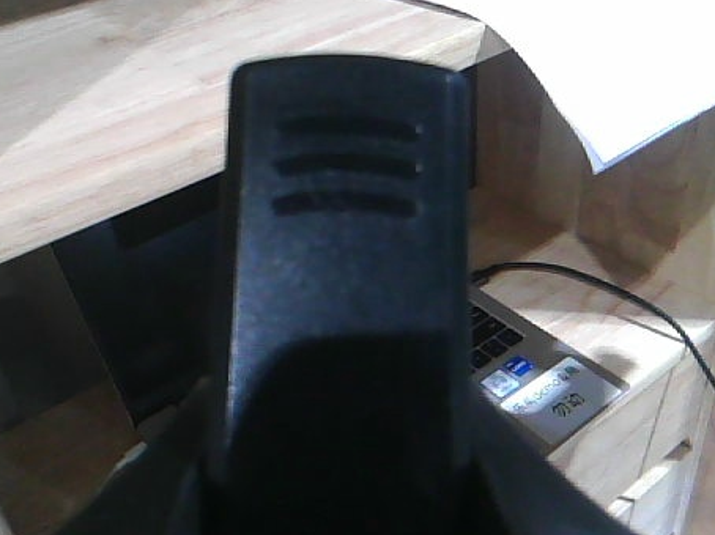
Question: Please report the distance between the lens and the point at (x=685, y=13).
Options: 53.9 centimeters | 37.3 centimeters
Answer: 37.3 centimeters

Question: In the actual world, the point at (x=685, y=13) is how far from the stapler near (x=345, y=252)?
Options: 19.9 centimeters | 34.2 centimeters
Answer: 34.2 centimeters

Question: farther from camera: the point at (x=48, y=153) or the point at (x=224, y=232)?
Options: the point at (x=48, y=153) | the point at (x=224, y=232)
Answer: the point at (x=48, y=153)

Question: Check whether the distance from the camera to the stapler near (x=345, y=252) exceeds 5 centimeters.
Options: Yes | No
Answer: Yes

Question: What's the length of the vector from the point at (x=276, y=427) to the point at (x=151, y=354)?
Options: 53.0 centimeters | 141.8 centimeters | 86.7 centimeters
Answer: 53.0 centimeters

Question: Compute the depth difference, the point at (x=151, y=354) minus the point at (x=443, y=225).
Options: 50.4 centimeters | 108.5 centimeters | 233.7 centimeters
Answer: 50.4 centimeters

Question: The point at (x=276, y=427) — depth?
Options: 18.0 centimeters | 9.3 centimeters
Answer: 9.3 centimeters

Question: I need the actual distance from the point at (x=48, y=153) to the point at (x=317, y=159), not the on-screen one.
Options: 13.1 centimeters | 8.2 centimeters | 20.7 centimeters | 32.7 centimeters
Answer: 20.7 centimeters

